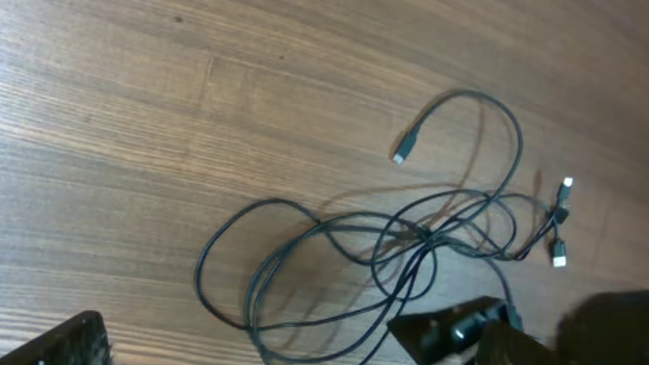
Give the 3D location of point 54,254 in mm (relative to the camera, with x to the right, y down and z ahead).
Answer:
(-199, 53, 324)

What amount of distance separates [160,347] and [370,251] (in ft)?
0.652

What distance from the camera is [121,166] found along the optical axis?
337 millimetres

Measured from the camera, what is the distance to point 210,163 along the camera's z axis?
0.364m

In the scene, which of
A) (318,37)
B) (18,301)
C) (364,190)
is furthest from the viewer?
(364,190)

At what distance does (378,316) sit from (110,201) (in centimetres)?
26.2

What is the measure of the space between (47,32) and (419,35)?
312 millimetres

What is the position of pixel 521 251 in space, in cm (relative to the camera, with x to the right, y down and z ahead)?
(21.1, 7.5, 50.2)

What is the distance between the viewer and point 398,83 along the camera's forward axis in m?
0.426

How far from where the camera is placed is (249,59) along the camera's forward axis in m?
0.369

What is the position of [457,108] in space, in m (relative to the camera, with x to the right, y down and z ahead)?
(0.130, -0.073, 0.454)

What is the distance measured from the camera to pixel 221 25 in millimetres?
358

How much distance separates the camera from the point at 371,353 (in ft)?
1.437

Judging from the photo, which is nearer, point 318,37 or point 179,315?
point 179,315

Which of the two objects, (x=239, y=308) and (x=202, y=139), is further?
(x=239, y=308)

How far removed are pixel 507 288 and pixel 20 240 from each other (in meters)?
0.459

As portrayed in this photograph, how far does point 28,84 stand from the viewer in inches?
12.15

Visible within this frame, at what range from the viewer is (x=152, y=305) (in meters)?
0.355

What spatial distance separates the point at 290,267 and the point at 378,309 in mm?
102

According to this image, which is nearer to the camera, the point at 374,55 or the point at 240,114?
the point at 240,114

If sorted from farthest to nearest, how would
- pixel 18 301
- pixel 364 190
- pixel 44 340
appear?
pixel 364 190 → pixel 18 301 → pixel 44 340

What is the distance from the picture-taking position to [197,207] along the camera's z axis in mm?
362

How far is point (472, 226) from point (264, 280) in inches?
8.74
